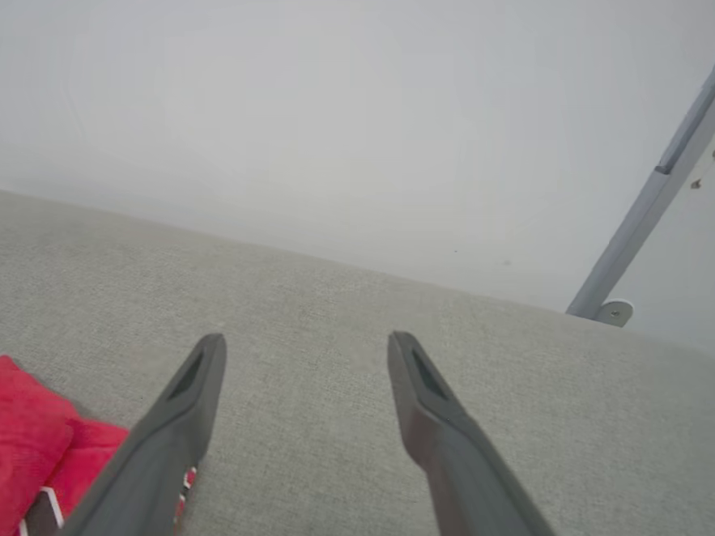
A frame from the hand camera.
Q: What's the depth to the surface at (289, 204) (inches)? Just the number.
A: 23
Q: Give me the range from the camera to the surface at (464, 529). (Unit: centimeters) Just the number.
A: 6
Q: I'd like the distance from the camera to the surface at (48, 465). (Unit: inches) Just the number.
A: 7
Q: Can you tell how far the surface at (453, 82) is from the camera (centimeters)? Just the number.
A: 47
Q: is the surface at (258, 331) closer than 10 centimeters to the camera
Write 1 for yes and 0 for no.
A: 0
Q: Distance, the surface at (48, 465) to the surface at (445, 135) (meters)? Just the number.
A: 0.49
